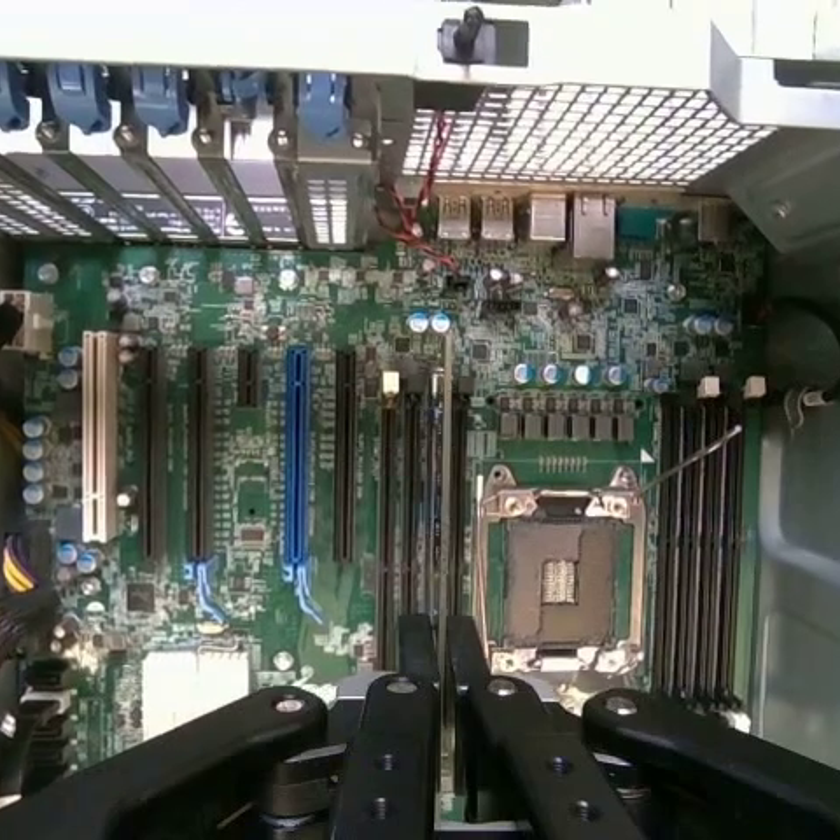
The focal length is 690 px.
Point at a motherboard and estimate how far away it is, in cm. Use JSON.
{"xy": [247, 527], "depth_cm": 29.6}
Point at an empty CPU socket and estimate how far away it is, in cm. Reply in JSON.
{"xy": [560, 580], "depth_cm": 30.3}
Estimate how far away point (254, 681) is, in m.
0.300
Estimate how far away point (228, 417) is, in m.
0.295
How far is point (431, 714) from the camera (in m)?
0.100
